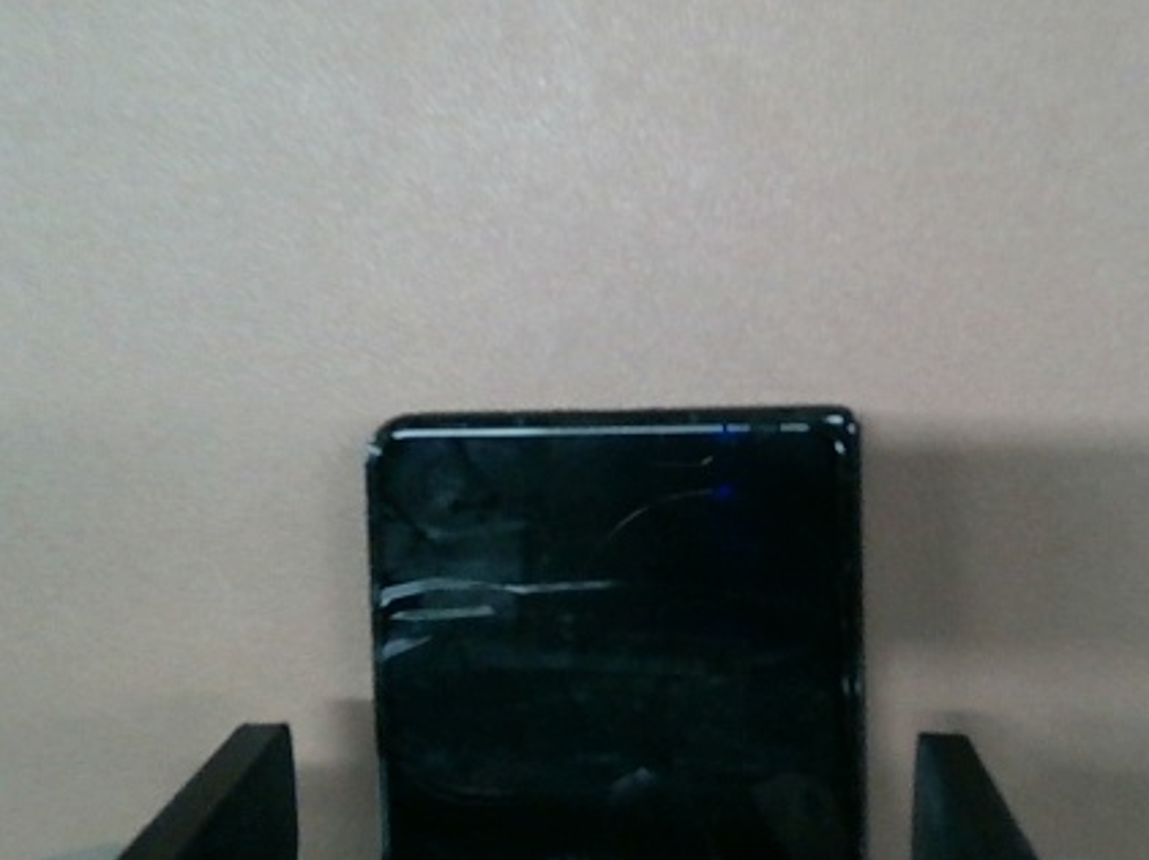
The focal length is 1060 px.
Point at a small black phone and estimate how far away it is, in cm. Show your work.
Position in the image: (618, 653)
Endpoints: (378, 723), (861, 714)
Apparent span = √((861 − 378)² + (723 − 714)²) = 483 px
Actual span ≈ 6.7 cm
Distance = focal length × actual span / apparent span = 1060 × 6.7 / 483 = 14.7 cm
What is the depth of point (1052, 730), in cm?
15.7
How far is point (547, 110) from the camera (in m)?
0.16
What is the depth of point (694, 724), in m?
0.14
